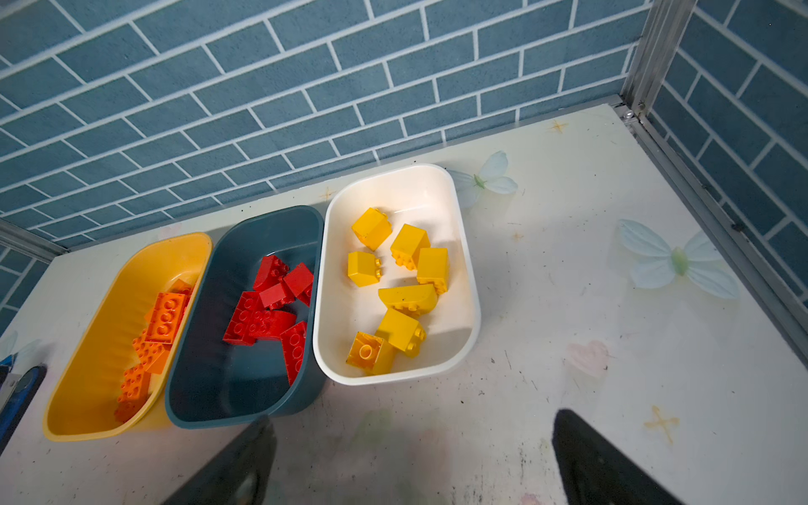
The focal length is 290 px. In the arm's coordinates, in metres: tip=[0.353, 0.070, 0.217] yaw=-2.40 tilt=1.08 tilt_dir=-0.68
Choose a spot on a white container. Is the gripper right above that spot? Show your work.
White container: at (413, 193)
Spot straight below the gripper: (469, 450)
Gap right in the image ≈ -0.037 m
Gap up in the image ≈ 0.284 m
Image right, in the arm's axes = (cos(yaw), sin(yaw)) = (cos(-2.40), sin(-2.40)) = (-0.737, -0.675)
Image up, in the arm's axes = (-sin(yaw), cos(yaw)) = (0.675, -0.737)
Move = gap right · image right + gap up · image up = -0.037 · (-0.737, -0.675) + 0.284 · (0.675, -0.737) = (0.219, -0.184) m
Goal = tip + move = (0.353, 0.070) + (0.219, -0.184) = (0.572, -0.114) m
Length of the move = √(0.219² + (-0.184)²) = 0.286 m
Lined up (within 0.02 m)? 0.286 ≥ 0.02, so no
